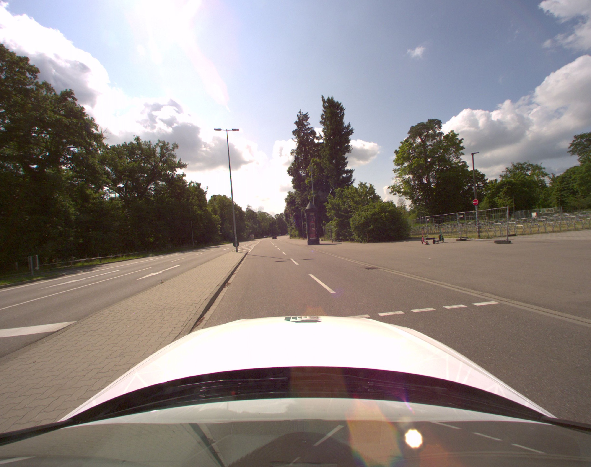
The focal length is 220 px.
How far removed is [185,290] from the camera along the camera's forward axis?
6.24 metres

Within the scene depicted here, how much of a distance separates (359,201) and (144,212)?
3441 cm

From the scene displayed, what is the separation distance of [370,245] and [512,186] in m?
82.4

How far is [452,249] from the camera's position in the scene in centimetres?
1202

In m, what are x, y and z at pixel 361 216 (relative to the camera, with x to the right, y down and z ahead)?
(6.55, -1.68, 23.31)

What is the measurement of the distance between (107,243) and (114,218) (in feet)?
11.4

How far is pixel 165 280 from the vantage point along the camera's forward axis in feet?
29.0

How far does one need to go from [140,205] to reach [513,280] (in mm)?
45292

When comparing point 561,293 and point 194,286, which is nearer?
point 561,293

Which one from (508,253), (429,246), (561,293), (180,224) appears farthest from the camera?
(180,224)

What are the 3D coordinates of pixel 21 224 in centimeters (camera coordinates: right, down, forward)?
(-2525, -68, 2009)

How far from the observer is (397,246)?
53.5ft

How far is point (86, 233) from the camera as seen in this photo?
1074 inches

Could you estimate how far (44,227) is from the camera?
2371 centimetres

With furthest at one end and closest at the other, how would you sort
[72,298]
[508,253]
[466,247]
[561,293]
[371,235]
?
[371,235] > [466,247] > [508,253] > [72,298] > [561,293]

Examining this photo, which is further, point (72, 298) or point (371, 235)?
point (371, 235)

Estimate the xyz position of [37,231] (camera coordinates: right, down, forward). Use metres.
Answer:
(-26.83, -0.06, 22.60)

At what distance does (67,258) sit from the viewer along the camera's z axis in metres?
27.4

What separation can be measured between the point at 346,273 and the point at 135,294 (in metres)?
7.02

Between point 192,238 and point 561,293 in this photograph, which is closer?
point 561,293

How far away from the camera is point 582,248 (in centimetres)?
872

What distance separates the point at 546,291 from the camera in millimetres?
4747

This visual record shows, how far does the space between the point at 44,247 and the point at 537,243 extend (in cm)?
4155
